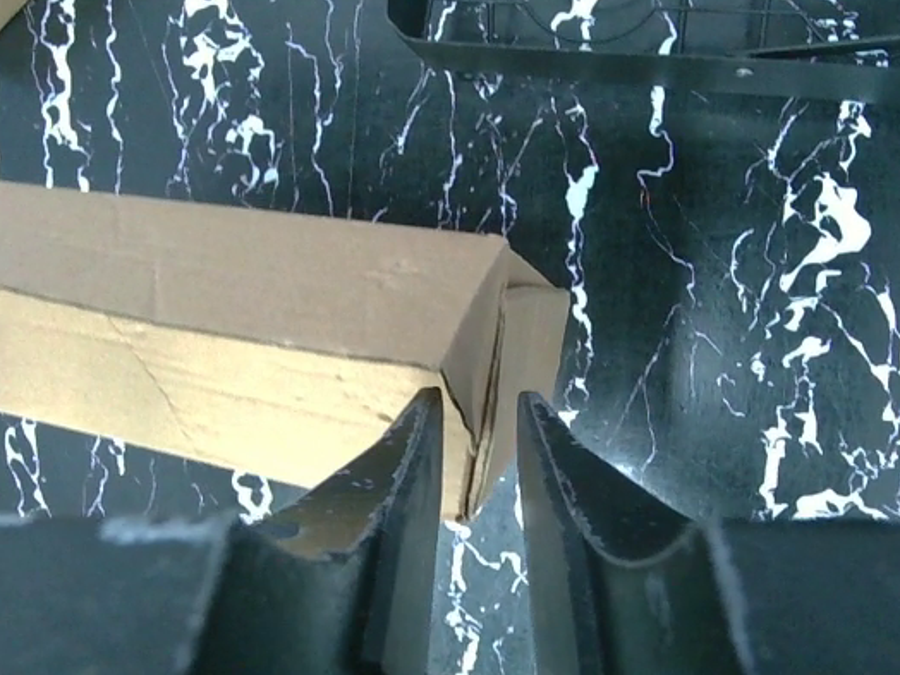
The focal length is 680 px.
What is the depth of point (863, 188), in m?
0.318
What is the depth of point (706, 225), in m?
0.333
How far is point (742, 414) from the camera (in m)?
0.335
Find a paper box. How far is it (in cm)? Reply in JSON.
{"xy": [222, 268], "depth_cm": 18.2}
